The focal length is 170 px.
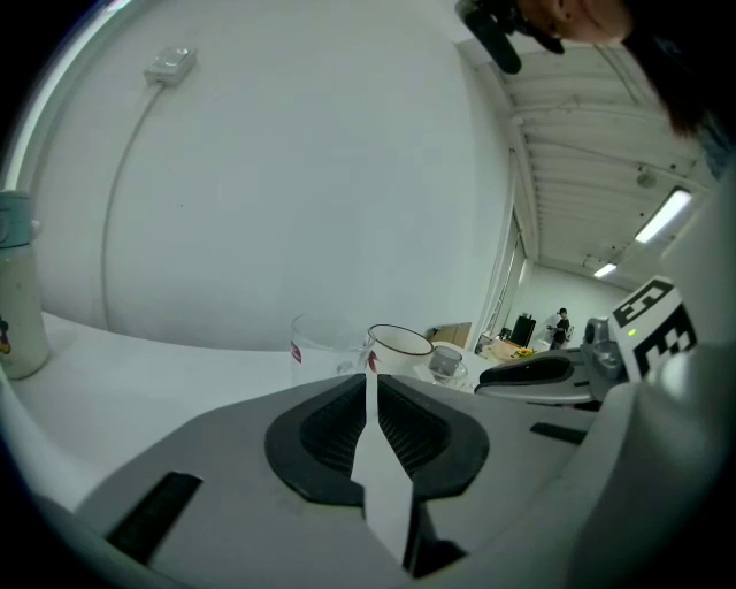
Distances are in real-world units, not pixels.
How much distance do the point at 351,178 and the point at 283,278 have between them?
0.939 feet

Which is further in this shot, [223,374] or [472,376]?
[472,376]

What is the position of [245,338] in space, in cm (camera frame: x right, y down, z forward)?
(-27.5, 9.8, 32.9)

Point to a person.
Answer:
(561, 322)

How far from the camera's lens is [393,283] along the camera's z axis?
0.562 m

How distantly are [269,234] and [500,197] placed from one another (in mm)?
1563

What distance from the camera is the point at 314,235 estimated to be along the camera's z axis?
367mm

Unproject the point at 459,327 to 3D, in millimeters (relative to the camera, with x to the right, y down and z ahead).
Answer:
(560, 208, 1015)

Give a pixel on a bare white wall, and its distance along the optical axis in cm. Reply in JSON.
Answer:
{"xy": [286, 174], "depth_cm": 29.3}

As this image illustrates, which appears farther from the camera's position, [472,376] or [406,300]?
[406,300]

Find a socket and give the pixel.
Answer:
[171, 63]

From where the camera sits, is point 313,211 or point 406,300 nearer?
point 313,211

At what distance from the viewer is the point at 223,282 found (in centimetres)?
27.9

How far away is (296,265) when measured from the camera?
361 mm

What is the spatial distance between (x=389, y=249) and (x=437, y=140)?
48.7cm

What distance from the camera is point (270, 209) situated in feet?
0.976

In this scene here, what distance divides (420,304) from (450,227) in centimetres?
36.2

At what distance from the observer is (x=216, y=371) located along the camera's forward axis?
0.175 meters

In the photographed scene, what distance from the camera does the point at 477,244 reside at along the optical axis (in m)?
0.927

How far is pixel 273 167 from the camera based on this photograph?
27.2 centimetres
